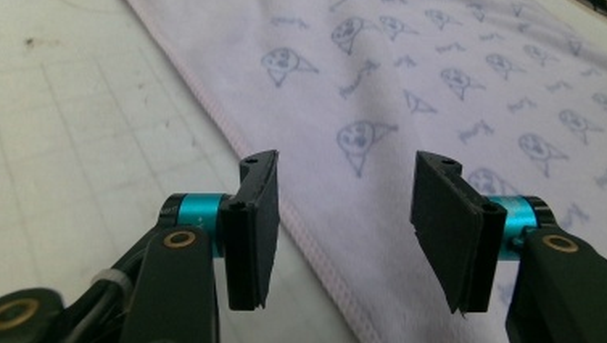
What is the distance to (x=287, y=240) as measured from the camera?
12.4cm

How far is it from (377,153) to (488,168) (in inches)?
2.47

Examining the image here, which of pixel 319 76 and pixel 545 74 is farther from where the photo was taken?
pixel 545 74

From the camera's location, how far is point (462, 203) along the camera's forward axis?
7.4 centimetres

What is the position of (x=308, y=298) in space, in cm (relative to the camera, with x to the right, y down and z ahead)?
(0.2, 4.1, 11.4)

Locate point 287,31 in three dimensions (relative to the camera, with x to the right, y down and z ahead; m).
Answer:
(-0.009, -0.082, 0.203)

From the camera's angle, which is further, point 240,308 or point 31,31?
point 31,31

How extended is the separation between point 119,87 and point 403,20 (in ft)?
0.621

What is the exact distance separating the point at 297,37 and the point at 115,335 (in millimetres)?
178

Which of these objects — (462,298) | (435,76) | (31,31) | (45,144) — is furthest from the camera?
(435,76)

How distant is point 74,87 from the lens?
0.144m

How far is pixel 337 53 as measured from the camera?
0.197 m

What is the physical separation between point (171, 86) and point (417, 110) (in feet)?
0.405

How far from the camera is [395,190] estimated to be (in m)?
0.138

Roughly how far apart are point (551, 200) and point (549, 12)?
0.273 m

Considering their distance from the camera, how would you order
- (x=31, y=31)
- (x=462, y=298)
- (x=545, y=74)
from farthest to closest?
(x=545, y=74)
(x=31, y=31)
(x=462, y=298)

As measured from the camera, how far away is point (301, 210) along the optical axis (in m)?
0.133

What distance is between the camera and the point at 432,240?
0.088 meters

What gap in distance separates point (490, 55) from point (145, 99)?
0.750ft

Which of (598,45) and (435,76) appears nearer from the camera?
(435,76)

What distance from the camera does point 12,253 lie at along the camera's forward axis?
0.103m

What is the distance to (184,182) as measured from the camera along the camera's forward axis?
0.129 metres

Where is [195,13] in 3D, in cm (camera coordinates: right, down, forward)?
(-6.1, -8.9, 19.5)
